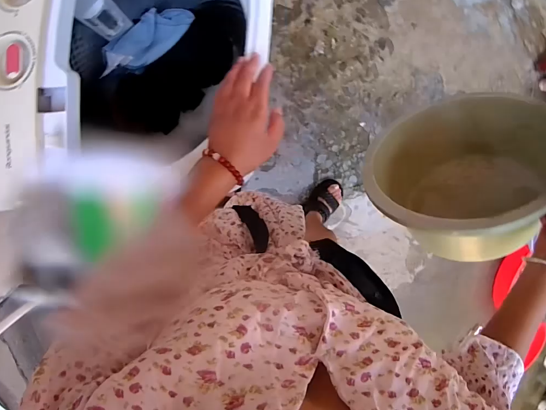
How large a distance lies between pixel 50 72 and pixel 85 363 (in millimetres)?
399

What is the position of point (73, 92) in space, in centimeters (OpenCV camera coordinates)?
(-31.3, -16.2, 43.2)

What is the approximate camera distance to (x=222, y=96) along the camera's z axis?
1.319 ft

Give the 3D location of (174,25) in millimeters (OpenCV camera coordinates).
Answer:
(-282, -478, 798)

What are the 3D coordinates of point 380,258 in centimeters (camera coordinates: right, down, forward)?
(51.4, 26.4, 156.1)

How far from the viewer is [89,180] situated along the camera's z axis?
42.3cm

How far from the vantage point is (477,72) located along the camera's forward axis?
4.554ft

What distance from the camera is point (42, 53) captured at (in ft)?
1.224

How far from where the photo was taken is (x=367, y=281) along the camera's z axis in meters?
0.510

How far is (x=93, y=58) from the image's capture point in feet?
2.316

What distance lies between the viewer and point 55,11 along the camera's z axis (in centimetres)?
37.0

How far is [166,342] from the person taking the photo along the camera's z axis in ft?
0.726

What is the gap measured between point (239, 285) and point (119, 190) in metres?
0.217

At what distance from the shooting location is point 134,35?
0.756m
